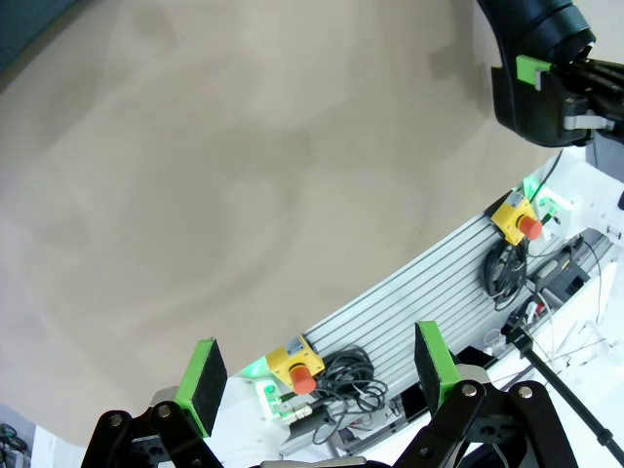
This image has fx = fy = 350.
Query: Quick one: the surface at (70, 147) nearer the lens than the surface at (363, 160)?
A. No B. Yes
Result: B
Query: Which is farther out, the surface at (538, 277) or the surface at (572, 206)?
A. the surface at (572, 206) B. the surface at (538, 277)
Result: B
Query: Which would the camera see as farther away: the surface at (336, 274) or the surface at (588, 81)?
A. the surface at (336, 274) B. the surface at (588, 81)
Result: A
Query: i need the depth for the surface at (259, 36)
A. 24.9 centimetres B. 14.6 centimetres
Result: A
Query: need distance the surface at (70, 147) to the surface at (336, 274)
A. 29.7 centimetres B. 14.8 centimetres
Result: A
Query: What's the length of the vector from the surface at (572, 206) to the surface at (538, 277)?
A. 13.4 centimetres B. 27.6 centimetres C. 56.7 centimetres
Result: B
